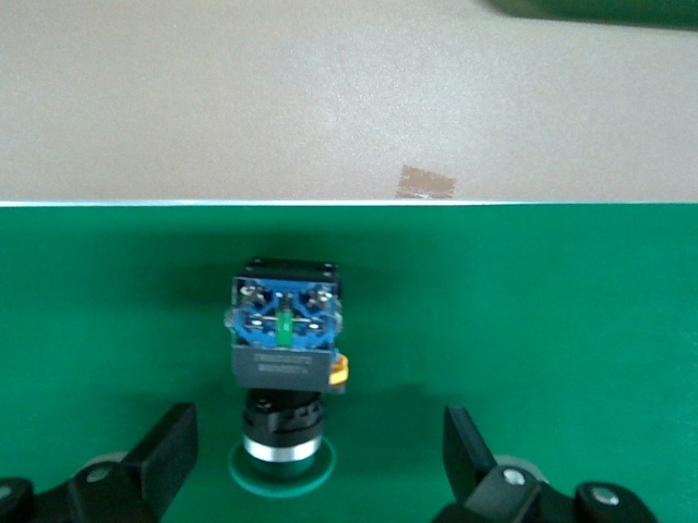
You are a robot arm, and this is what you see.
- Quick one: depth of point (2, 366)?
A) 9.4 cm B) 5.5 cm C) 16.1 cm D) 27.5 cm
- C
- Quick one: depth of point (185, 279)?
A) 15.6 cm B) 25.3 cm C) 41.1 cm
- A
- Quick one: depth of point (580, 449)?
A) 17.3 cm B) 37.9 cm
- A
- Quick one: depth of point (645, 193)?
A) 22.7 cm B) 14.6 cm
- A
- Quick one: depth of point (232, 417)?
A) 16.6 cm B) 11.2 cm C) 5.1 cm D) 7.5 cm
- A
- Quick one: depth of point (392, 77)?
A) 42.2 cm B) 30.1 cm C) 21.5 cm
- C
